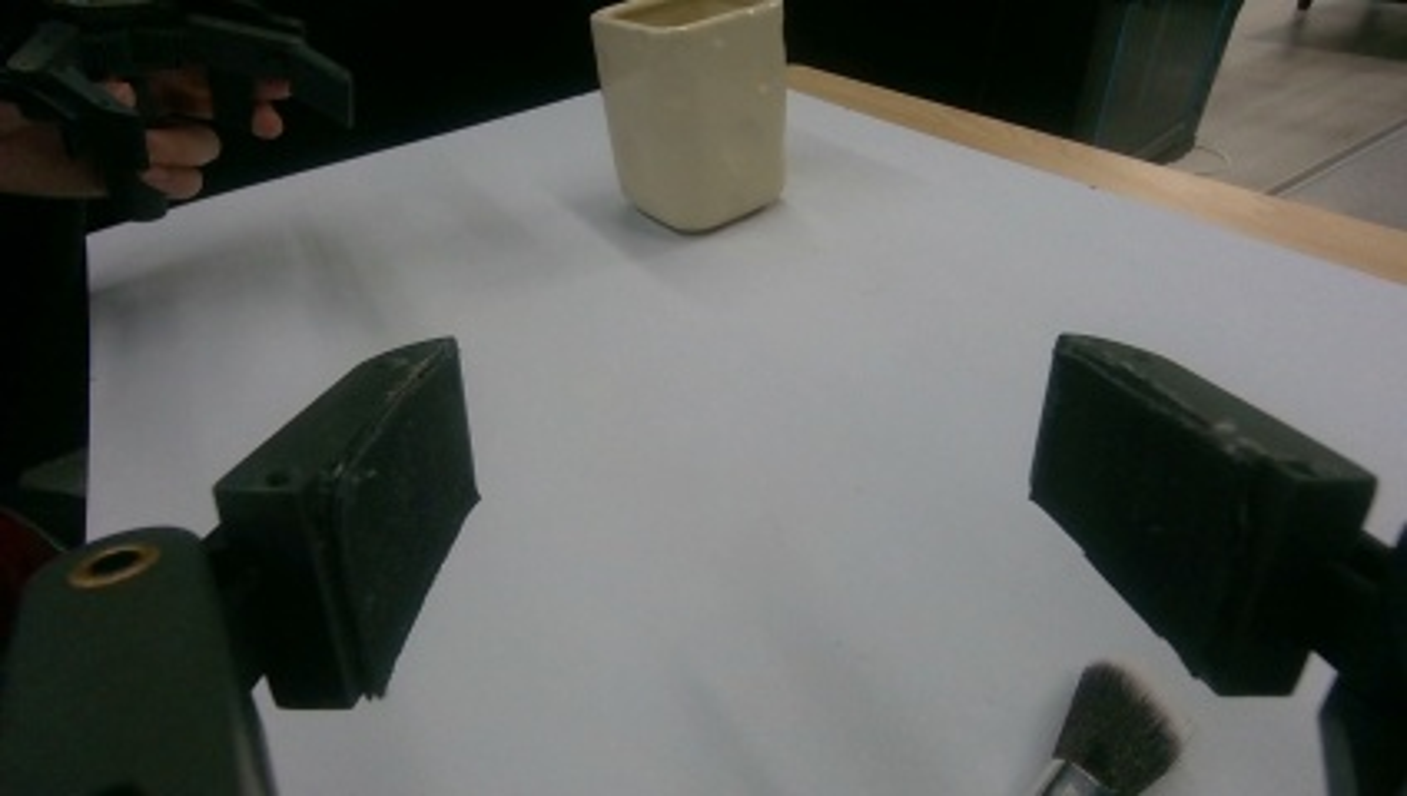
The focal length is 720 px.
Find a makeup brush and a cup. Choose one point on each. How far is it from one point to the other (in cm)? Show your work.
Makeup brush: pixel (1116, 744), depth ≈ 17.0 cm
Cup: pixel (691, 54), depth ≈ 34.1 cm
Gap in the image plane ≈ 26.6 cm
Depth gap = 34.1 - 17.0 = 17.1 cm
Total distance = √(gap in the image plane² + depth gap²) = √(26.6² + 17.1²) = 31.6 cm
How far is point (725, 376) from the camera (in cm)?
30.2
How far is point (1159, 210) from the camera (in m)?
0.381
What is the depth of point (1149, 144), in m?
1.639
